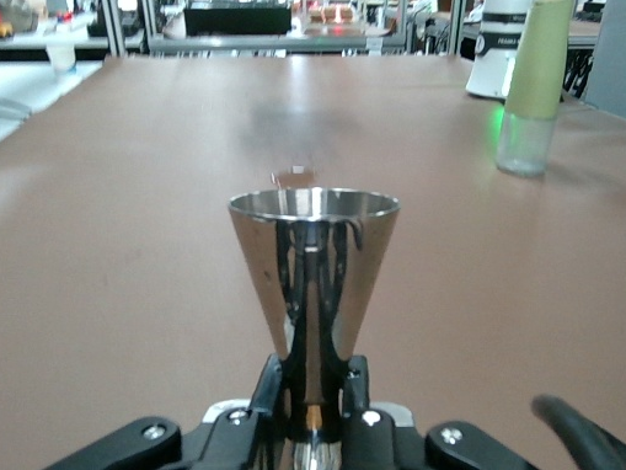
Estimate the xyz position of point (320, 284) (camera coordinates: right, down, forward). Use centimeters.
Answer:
(0.2, 1.2, 11.7)

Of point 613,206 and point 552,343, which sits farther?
point 613,206

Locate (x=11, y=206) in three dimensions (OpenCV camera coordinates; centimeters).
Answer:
(-36.0, -3.5, 59.3)

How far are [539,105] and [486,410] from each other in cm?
46.5

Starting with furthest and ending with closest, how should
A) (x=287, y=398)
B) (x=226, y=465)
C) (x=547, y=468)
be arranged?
(x=547, y=468)
(x=287, y=398)
(x=226, y=465)

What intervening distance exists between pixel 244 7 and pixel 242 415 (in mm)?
2294

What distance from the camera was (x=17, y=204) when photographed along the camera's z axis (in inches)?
23.48

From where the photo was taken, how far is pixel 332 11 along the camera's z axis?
2.438 metres

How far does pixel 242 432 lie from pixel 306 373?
2.4 centimetres

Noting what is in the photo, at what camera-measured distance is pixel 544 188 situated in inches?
24.54

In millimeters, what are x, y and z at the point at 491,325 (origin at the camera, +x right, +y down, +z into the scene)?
(146, 74, 382)

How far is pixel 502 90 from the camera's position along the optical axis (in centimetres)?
105.4

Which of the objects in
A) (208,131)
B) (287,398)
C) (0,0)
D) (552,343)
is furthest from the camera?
(0,0)

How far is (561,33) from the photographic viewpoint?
22.68 inches

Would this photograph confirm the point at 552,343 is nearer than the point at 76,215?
Yes

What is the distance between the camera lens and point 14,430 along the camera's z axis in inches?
12.10

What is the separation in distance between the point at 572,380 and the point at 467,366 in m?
0.073

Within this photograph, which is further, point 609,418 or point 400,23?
point 400,23

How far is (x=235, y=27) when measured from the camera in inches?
85.32

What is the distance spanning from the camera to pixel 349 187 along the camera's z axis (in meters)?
0.635

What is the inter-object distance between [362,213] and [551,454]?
0.231 m

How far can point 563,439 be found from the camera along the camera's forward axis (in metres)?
0.141

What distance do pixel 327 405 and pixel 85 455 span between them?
62 millimetres
